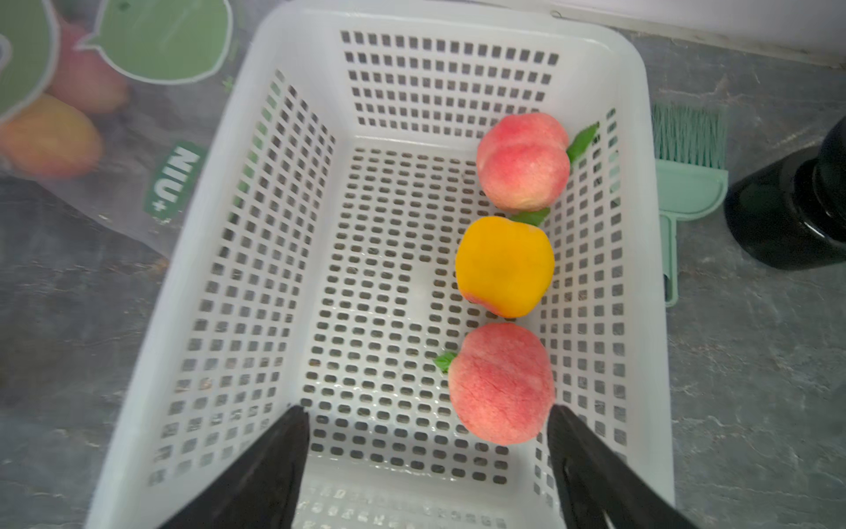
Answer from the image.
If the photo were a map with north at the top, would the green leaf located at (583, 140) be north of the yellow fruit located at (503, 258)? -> Yes.
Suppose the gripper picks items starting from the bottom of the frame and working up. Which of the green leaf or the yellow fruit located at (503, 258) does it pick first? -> The yellow fruit.
